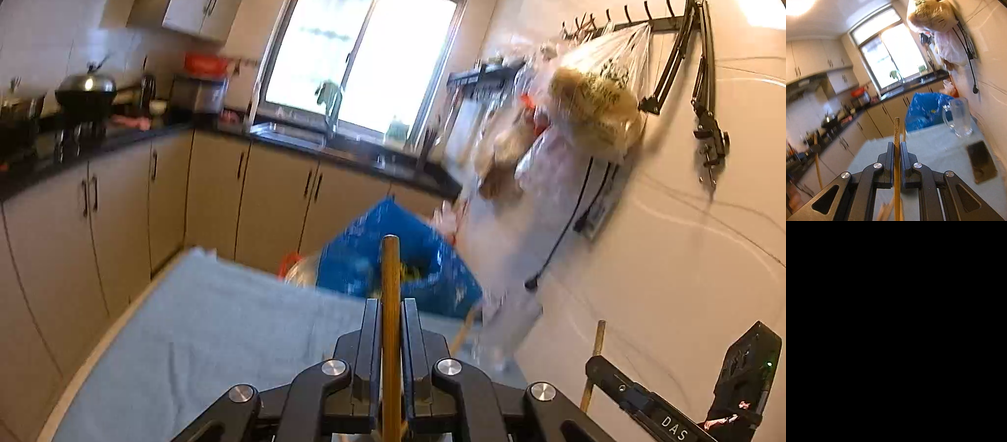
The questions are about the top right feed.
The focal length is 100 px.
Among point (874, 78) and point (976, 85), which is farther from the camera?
point (874, 78)

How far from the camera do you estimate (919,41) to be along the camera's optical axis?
1582 mm

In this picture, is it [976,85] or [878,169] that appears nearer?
[878,169]

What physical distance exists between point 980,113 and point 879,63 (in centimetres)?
205.3

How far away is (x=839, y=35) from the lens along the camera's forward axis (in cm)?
169.2

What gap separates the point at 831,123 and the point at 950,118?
144.6 centimetres

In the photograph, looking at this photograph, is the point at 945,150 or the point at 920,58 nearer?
the point at 945,150

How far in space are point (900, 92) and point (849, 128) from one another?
0.887m

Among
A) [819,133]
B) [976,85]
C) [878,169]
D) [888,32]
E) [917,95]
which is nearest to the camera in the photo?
[878,169]

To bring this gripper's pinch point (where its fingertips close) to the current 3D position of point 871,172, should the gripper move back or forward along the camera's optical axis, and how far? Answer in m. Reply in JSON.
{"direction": "back", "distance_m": 0.060}

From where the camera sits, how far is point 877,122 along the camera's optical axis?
6.022ft

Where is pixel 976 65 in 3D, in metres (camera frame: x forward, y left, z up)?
(0.384, -0.412, 0.241)

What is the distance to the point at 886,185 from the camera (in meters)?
0.061

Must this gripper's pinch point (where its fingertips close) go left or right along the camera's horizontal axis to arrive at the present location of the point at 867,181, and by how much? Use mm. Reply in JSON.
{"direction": "left", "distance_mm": 19}

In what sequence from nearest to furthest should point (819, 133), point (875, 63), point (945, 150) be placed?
point (945, 150), point (819, 133), point (875, 63)

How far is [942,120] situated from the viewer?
1.910 feet

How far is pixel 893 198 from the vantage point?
0.845ft

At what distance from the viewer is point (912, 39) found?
1659 millimetres

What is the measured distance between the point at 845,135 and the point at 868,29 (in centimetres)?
218.8

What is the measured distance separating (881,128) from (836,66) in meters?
1.450

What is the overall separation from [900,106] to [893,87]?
24.59 inches

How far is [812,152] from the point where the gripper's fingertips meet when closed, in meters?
0.173

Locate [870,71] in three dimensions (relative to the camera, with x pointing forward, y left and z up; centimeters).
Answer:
(212.3, 56.1, 85.1)

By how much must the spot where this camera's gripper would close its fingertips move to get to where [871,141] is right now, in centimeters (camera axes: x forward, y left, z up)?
(57.1, 17.3, -17.1)

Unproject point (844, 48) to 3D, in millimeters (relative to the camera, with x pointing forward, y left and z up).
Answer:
(1889, 1174, 1448)

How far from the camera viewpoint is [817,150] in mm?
158

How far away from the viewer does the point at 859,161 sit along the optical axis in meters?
0.531
